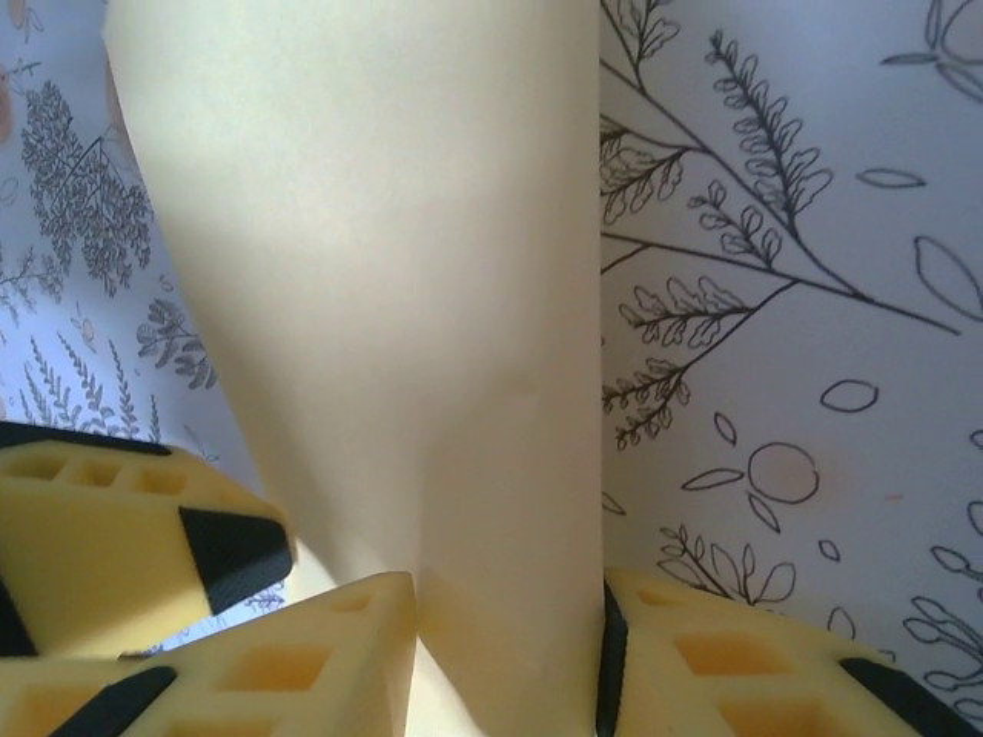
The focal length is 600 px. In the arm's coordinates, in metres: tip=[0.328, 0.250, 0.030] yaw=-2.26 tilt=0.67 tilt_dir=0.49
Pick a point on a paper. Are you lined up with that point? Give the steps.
Paper: pixel (370, 168)
Going straight down, the gripper lands at: (503, 596)
Offset right in the image ≈ -0.028 m
Offset up in the image ≈ 0.066 m
Image right, in the arm's axes = (cos(yaw), sin(yaw)) = (cos(-2.26), sin(-2.26)) = (-0.636, -0.772)
Image up, in the arm's axes = (-sin(yaw), cos(yaw)) = (0.772, -0.636)
Move = offset right × image right + offset up × image up = -0.028 × (-0.636, -0.772) + 0.066 × (0.772, -0.636) = (0.069, -0.020) m
Goal = tip + move = (0.328, 0.250) + (0.069, -0.020) = (0.397, 0.230) m
Length of the move = √(0.069² + (-0.020)²) = 0.072 m
Lined up (within 0.02 m)? 0.072 ≥ 0.02, so no
